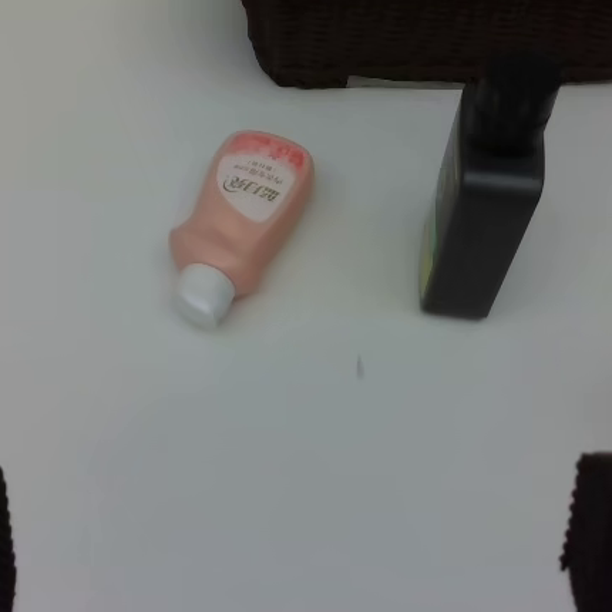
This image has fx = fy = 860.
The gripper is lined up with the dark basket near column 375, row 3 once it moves 2.3 inches to the right and 1.1 inches up.
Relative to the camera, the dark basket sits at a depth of 18.4 inches.
